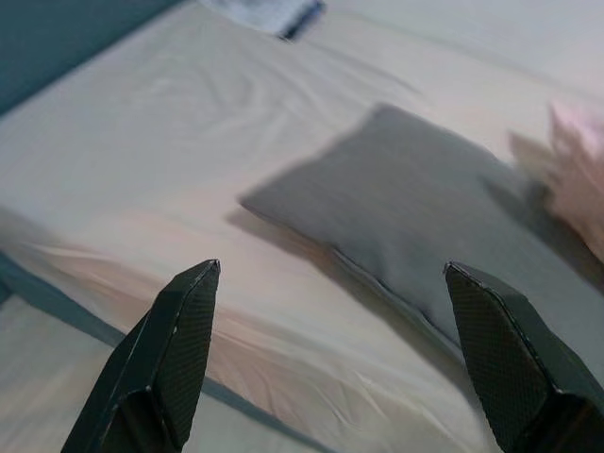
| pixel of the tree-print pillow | no tree-print pillow in view |
| grey pillow position in the image | (425, 222) |
